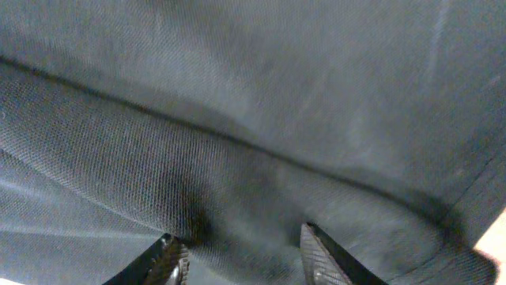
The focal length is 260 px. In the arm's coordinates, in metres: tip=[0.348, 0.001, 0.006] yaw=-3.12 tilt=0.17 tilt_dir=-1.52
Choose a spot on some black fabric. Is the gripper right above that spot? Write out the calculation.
Black fabric: pixel (217, 122)
Spot straight below the gripper: (250, 232)
Error right in the image ≈ -0.013 m
Error up in the image ≈ 0.039 m
Image right, in the arm's axes = (cos(yaw), sin(yaw)) = (cos(-3.12), sin(-3.12)) = (-1.000, -0.022)
Image up, in the arm's axes = (-sin(yaw), cos(yaw)) = (0.022, -1.000)
Move = error right * image right + error up * image up = -0.013 * (-1.000, -0.022) + 0.039 * (0.022, -1.000) = (0.014, -0.039) m
New position = tip + move = (0.348, 0.001) + (0.014, -0.039) = (0.362, -0.038) m
Distance to move = sqrt(0.014^2 + (-0.039)^2) = 0.041 m
Lined up (within 0.02 m)? 0.041 >= 0.02, so no
